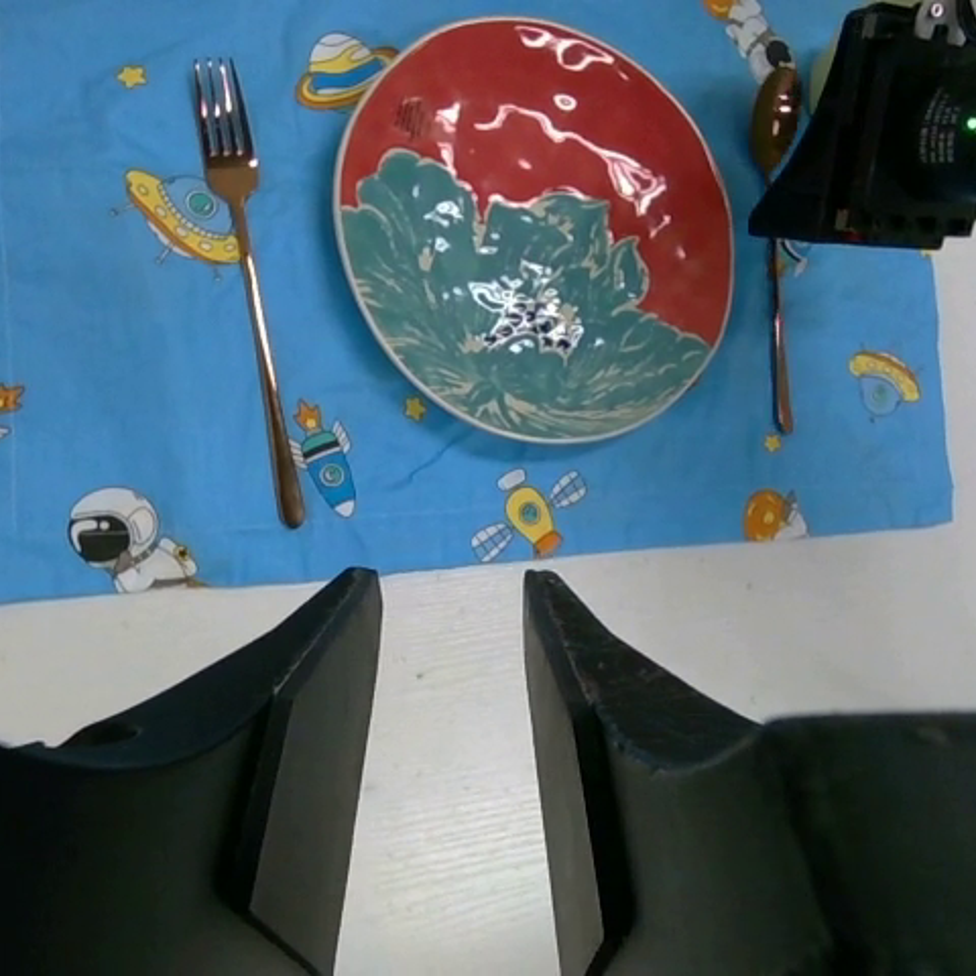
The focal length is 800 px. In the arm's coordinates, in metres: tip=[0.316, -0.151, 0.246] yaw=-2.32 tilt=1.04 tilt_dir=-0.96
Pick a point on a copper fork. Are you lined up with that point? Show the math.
Copper fork: pixel (220, 106)
Where the gripper would land if lowered vertically: (304, 589)
Offset right in the picture: about -0.044 m
Offset up in the picture: about 0.219 m
Picture right, in the arm's axes = (cos(yaw), sin(yaw)) = (cos(-2.32), sin(-2.32)) = (-0.681, -0.732)
Picture up, in the arm's axes = (-sin(yaw), cos(yaw)) = (0.732, -0.681)
Move = offset right * picture right + offset up * picture up = -0.044 * (-0.681, -0.732) + 0.219 * (0.732, -0.681) = (0.190, -0.117) m
New position = tip + move = (0.316, -0.151) + (0.190, -0.117) = (0.506, -0.268) m
Distance to move = sqrt(0.190^2 + (-0.117)^2) = 0.223 m
Lined up (within 0.02 m)? 0.223 >= 0.02, so no
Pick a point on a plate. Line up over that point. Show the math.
Plate: pixel (537, 242)
Where the gripper would land if lowered vertically: (304, 589)
Offset right in the picture: about 0.113 m
Offset up in the picture: about 0.175 m
Picture right, in the arm's axes = (cos(yaw), sin(yaw)) = (cos(-2.32), sin(-2.32)) = (-0.681, -0.732)
Picture up, in the arm's axes = (-sin(yaw), cos(yaw)) = (0.732, -0.681)
Move = offset right * picture right + offset up * picture up = 0.113 * (-0.681, -0.732) + 0.175 * (0.732, -0.681) = (0.051, -0.202) m
New position = tip + move = (0.316, -0.151) + (0.051, -0.202) = (0.367, -0.353) m
Distance to move = sqrt(0.051^2 + (-0.202)^2) = 0.208 m
Lined up to begin with (within 0.02 m)? 0.208 >= 0.02, so no
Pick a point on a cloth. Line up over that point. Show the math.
Cloth: pixel (98, 411)
Where the gripper would land if lowered vertically: (304, 589)
Offset right in the picture: about -0.090 m
Offset up in the picture: about 0.078 m
Picture right, in the arm's axes = (cos(yaw), sin(yaw)) = (cos(-2.32), sin(-2.32)) = (-0.681, -0.732)
Picture up, in the arm's axes = (-sin(yaw), cos(yaw)) = (0.732, -0.681)
Move = offset right * picture right + offset up * picture up = -0.090 * (-0.681, -0.732) + 0.078 * (0.732, -0.681) = (0.118, 0.013) m
New position = tip + move = (0.316, -0.151) + (0.118, 0.013) = (0.434, -0.138) m
Distance to move = sqrt(0.118^2 + 0.013^2) = 0.119 m
Lined up to begin with (within 0.02 m)? 0.119 >= 0.02, so no
